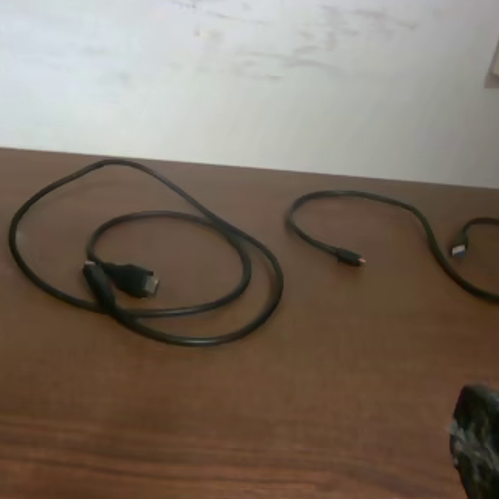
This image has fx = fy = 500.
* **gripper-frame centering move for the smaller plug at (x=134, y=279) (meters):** 0.062 left / 0.127 down
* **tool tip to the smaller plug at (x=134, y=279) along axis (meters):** 0.267
